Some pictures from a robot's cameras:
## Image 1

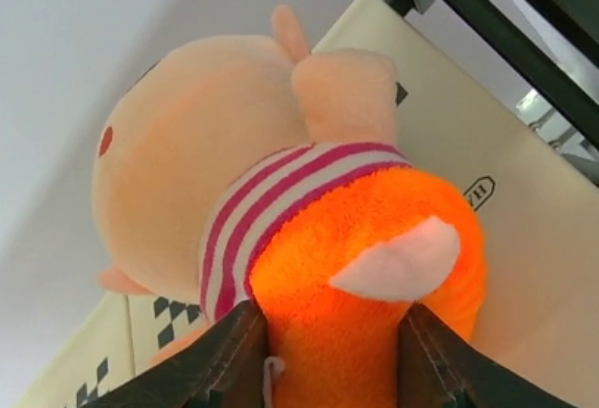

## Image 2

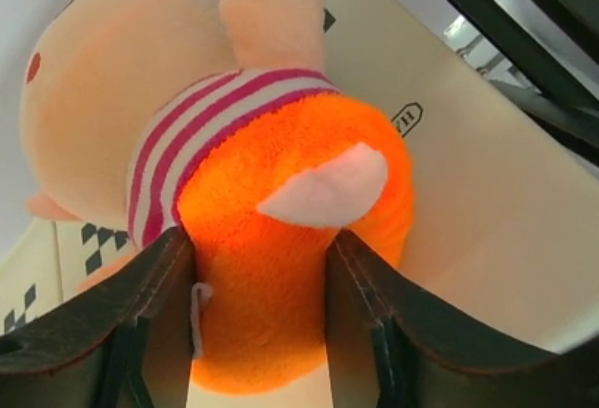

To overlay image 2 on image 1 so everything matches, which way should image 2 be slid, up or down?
Down.
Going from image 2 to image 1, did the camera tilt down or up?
Up.
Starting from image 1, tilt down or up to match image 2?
Down.
